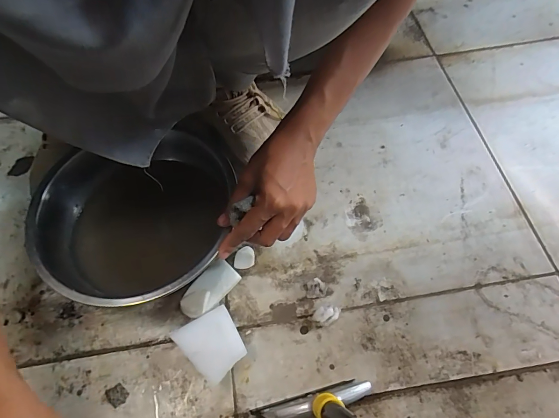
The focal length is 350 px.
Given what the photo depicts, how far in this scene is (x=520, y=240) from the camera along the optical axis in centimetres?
44.9

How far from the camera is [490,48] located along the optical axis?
61.4cm

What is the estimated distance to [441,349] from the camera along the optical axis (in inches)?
15.43

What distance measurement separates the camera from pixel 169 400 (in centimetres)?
38.0

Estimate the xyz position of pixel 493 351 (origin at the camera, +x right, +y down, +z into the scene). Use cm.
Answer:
(23.5, 15.6, 38.7)

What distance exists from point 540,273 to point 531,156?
17.9cm

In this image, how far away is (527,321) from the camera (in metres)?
0.402

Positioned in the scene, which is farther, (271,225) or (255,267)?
(255,267)

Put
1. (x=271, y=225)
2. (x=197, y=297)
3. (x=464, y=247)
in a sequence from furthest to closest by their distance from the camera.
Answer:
(x=464, y=247)
(x=197, y=297)
(x=271, y=225)

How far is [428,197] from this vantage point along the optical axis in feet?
1.573

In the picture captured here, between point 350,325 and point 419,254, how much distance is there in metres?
0.127

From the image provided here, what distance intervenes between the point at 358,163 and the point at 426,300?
0.685 feet

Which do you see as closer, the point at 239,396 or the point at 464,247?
the point at 239,396

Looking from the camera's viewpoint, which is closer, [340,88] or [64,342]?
[340,88]

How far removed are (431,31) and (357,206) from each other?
0.392 m

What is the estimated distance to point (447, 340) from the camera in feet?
1.301

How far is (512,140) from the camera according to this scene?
520mm

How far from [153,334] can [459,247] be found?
388 millimetres

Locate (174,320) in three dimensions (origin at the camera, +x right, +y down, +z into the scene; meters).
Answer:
(-0.124, 0.132, 0.418)

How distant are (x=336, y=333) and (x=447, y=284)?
0.148 metres

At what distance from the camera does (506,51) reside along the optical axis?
61.0cm

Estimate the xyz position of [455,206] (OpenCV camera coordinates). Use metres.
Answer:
(0.235, -0.003, 0.473)

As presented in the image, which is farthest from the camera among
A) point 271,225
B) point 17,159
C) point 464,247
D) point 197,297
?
point 17,159
